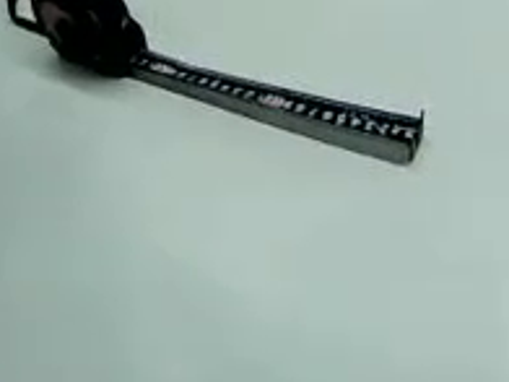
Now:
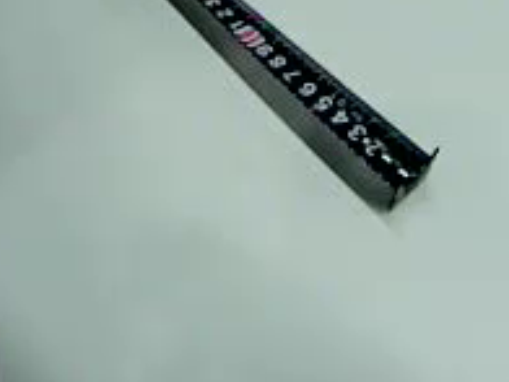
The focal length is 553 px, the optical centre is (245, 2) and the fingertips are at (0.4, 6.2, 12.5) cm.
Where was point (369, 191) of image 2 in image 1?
[392, 157]
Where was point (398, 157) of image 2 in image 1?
[403, 127]
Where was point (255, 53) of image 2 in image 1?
[282, 109]
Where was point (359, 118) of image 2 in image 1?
[367, 117]
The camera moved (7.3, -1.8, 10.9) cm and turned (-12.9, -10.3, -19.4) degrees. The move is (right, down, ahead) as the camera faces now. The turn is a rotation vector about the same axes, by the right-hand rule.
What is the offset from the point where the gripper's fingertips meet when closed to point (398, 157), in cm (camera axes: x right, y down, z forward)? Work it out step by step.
In image 1: (403, 127)
Lens distortion: large, but it mostly cancels out here
With the camera's turn undone = (403, 127) rotated by (12.9, 10.3, 19.4) degrees = (476, 69)
Disparity in y = 69 - 157 = -88 px
Pixels from centre = 69 - 2 = 67 px
Depth = (focal length × move down - pixels from centre × move ahead) / disparity = (553 × (-1.8) - 67 × 10.9) / (-88) = (-995.4 - 730.3) / (-88) = -1725.7 / (-88) = 19.6 cm
Right of the camera ≈ 5.7 cm
Down from the camera ≈ 5.7 cm
Offset = (right, down, depth) - fingertips = (5.7, 5.7, 19.6) - (0.4, 6.2, 12.5) = (5.3, -0.5, 7.1) cm
Would the fingertips close on that exact spot? no
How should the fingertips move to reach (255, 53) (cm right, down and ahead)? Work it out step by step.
In image 1: (282, 109)
Lens distortion: small
With the camera's turn undone = (282, 109) rotated by (12.9, 10.3, 19.4) degrees = (364, 9)
Disparity in x = 364 - 255 = 109 px
Pixels from centre = 364 - 245 = 119 px
Depth = (focal length × move right - pixels from centre × move ahead) / disparity = (553 × 7.3 - 119 × 10.9) / 109 = (4036.9 - 1297.1) / 109 = 2739.8 / 109 = 25.1 cm
Right of the camera = (x - centre x) × depth / focal length = (255 - 245) × 25.1 / 553 = 0.5 cm
Down from the camera = (y - centre y) × depth / focal length = (53 - 2) × 25.1 / 553 = 2.3 cm
Offset = (right, down, depth) - fingertips = (0.5, 2.3, 25.1) - (0.4, 6.2, 12.5) = (0.1, -3.9, 12.6) cm
Would the fingertips close on that exact spot? no
